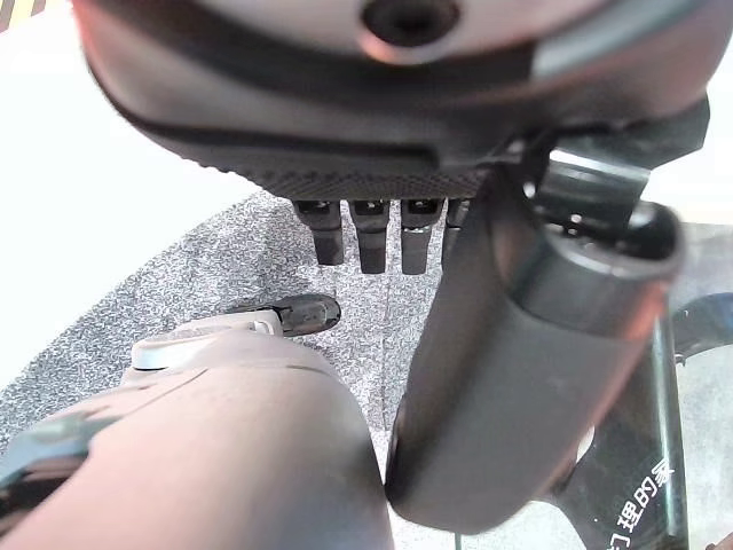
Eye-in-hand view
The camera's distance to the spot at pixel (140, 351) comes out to 262 mm.
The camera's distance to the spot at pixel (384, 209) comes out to 133 mm.
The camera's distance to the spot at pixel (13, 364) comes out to 470 mm.
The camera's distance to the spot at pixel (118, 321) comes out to 505 mm.
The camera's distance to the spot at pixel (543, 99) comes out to 46 mm.
